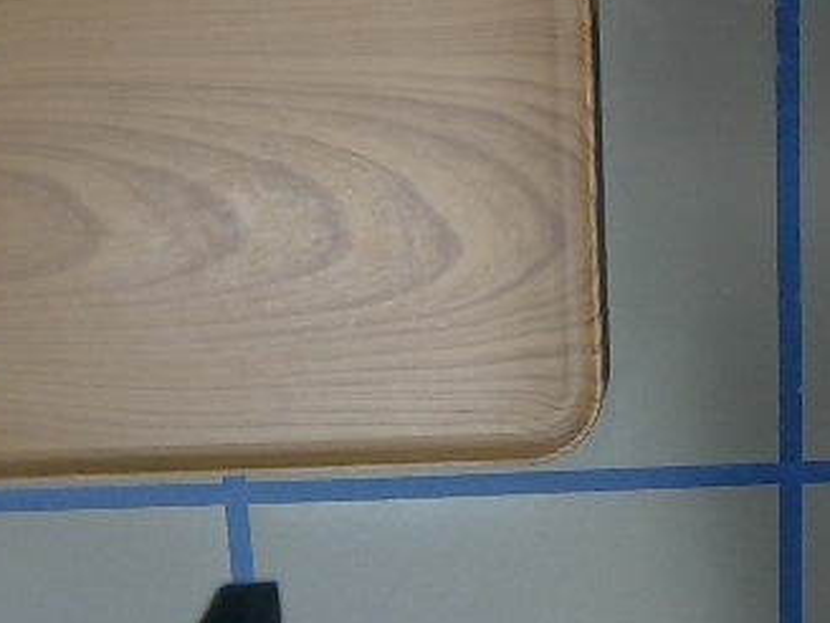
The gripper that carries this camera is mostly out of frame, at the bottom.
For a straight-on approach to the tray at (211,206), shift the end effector 151 mm to the left and 14 mm up.
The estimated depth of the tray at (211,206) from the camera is 491 mm.
